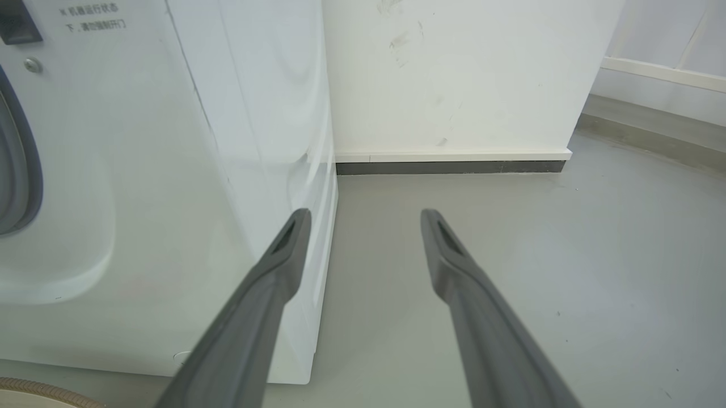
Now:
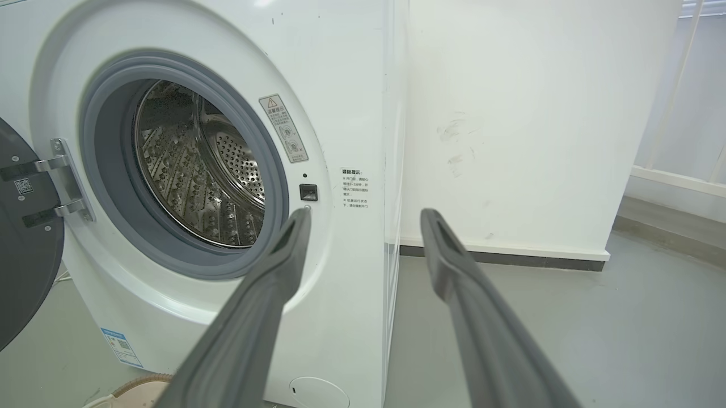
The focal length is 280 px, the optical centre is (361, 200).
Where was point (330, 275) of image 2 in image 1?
[134, 206]
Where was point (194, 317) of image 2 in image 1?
out of view
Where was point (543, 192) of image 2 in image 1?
[505, 80]
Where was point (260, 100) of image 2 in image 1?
out of view
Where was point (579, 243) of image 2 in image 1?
[541, 142]
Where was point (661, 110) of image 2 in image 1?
out of view
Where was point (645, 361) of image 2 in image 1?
[610, 265]
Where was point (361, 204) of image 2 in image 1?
[106, 18]
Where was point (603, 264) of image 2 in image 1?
[564, 163]
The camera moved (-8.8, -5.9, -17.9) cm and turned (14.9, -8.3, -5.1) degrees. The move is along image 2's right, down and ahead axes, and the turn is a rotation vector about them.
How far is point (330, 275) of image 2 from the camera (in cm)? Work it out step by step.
In image 1: (134, 206)
Lens distortion: small
With the camera's turn undone = (134, 206) rotated by (-14.9, 8.3, 5.1) degrees = (187, 259)
Disparity in x = 187 - 330 = -143 px
Pixels from centre = 187 - 361 = -174 px
Depth = (focal length * move right - pixels from centre * move ahead) / disparity = (280 * (-8.8) - (-174) * (-17.9)) / (-143) = (-2464 - 3114.6) / (-143) = -5578.6 / (-143) = 39.0 cm
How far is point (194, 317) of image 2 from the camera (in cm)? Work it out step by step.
In image 1: out of view, so can't triangulate
Depth by eye: about 49.1 cm
